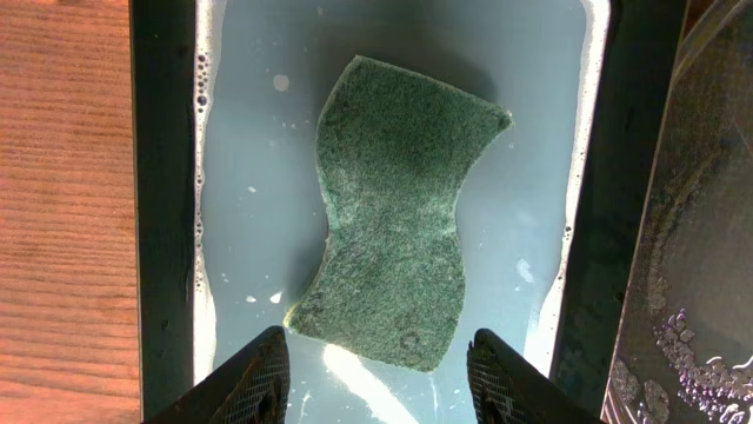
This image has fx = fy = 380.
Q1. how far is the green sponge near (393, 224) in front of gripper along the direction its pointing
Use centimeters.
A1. 6.4 cm

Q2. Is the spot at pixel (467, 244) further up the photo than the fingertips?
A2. yes

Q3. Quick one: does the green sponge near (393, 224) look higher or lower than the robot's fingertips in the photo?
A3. higher

